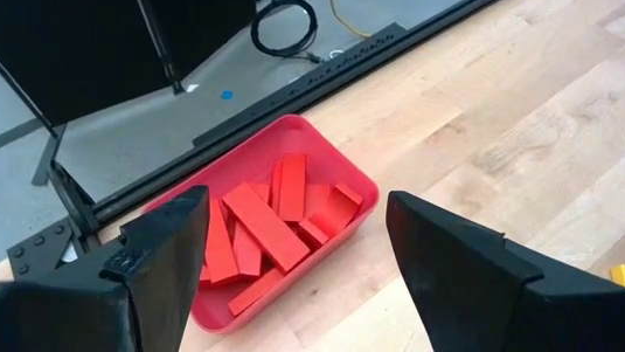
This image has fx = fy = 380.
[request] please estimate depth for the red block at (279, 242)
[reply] 33 centimeters
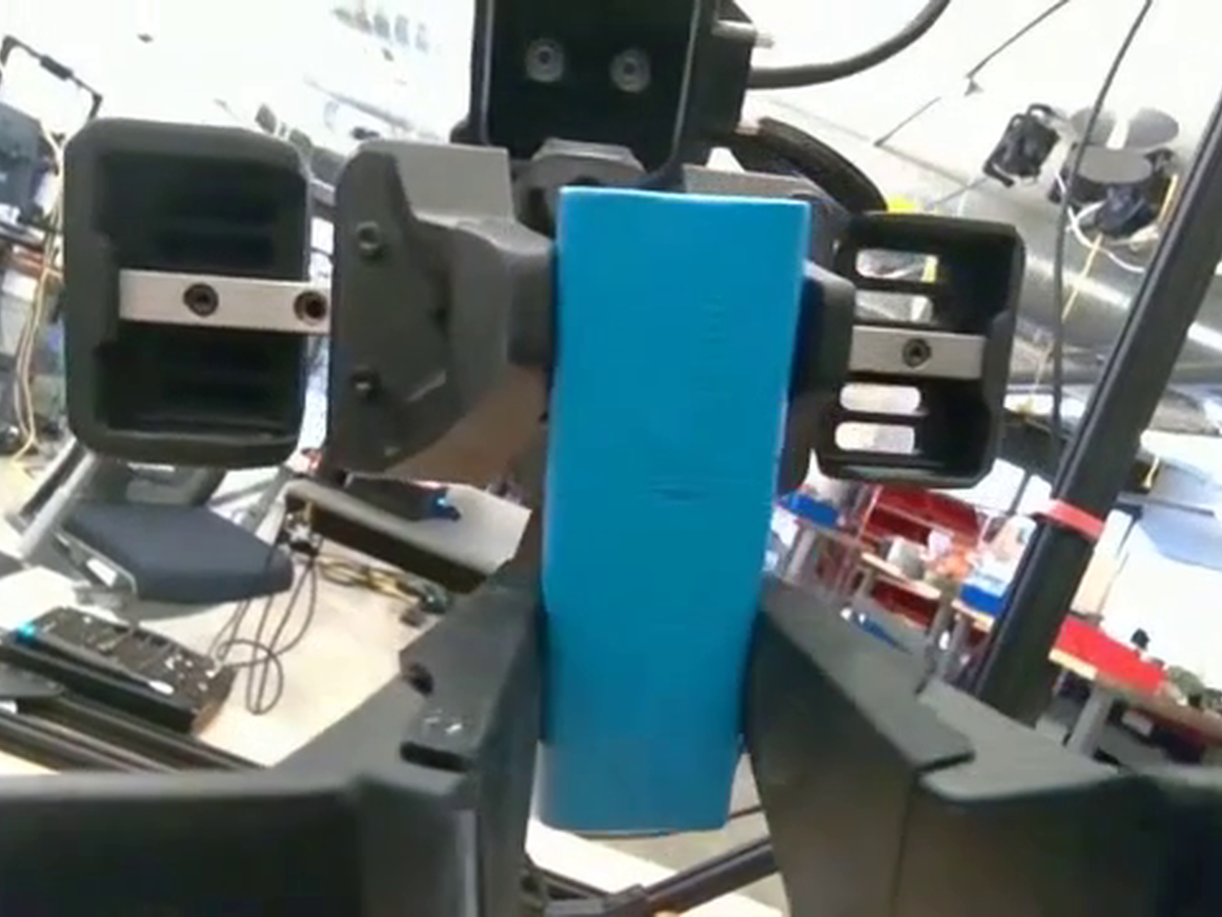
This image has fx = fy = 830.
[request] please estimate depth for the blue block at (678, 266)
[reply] 8 centimeters
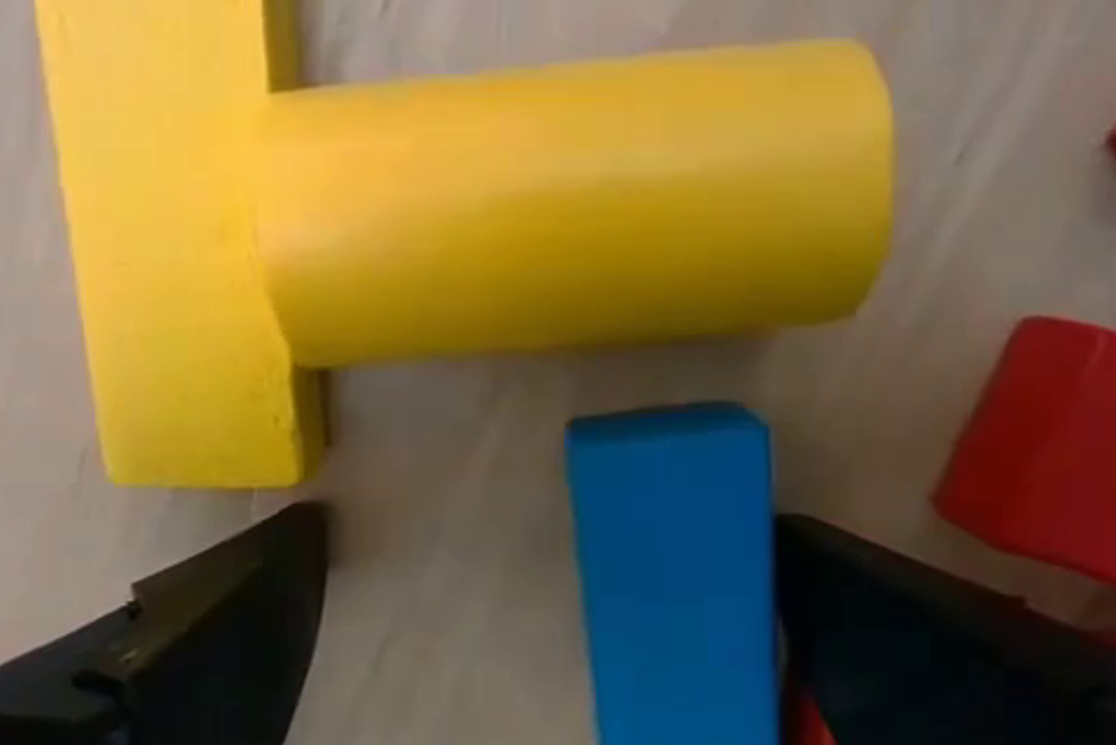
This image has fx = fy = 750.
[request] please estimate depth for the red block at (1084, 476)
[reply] 8 centimeters
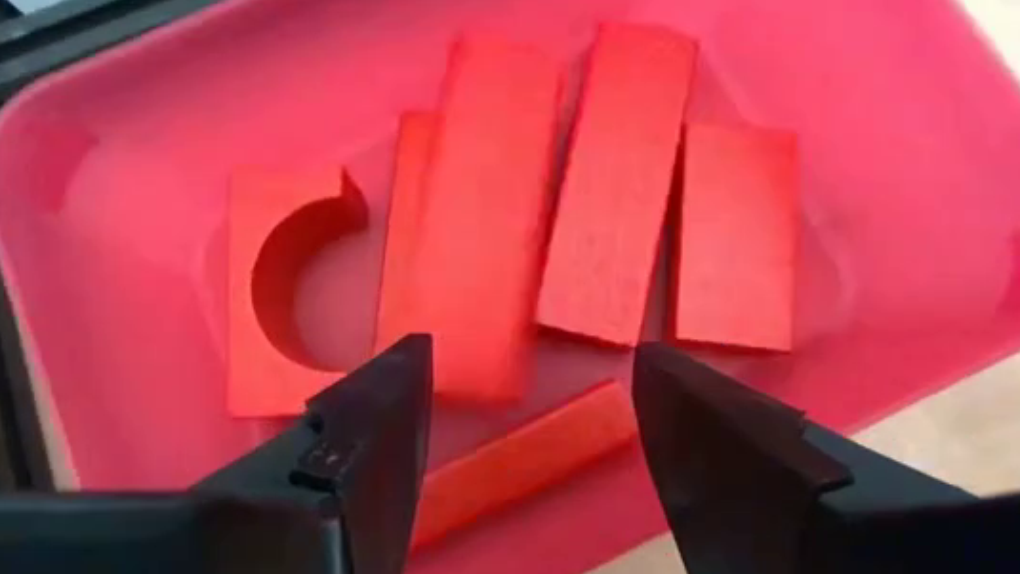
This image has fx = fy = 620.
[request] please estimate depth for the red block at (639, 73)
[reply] 14 centimeters
